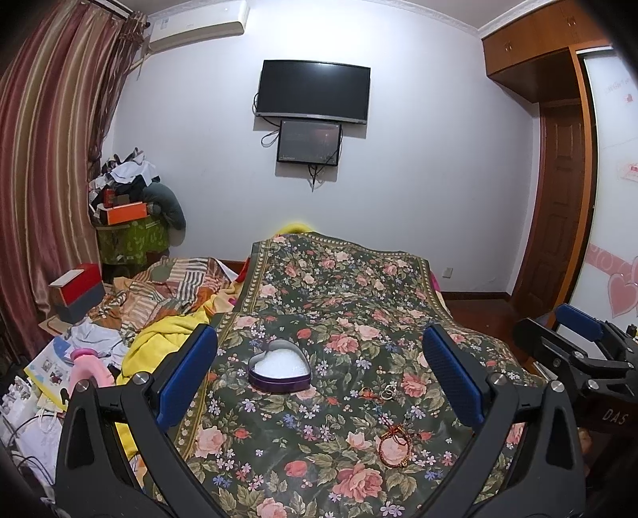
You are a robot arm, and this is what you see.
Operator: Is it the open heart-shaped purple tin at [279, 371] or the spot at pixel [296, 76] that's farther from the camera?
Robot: Farther: the spot at pixel [296, 76]
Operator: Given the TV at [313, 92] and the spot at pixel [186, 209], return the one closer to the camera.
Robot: Pretty sure it's the TV at [313, 92].
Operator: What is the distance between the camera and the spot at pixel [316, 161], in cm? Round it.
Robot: About 147 centimetres.
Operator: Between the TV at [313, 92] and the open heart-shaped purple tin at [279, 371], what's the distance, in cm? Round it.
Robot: About 157 centimetres.
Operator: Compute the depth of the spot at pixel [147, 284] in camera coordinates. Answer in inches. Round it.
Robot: 33 inches, roughly.
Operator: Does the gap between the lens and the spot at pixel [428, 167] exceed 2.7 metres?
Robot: No
